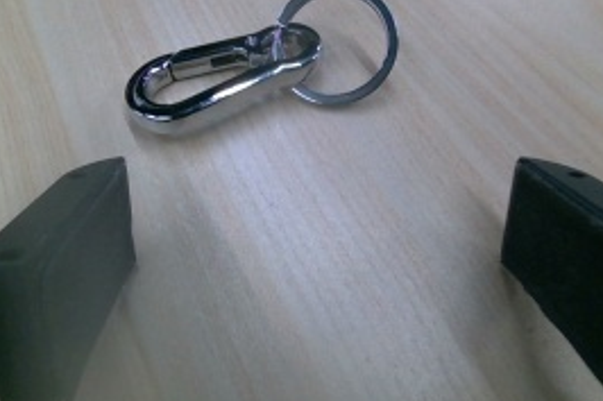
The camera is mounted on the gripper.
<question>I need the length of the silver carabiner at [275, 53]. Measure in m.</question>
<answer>Lengthwise, the silver carabiner at [275, 53] comes in at around 0.046 meters.</answer>
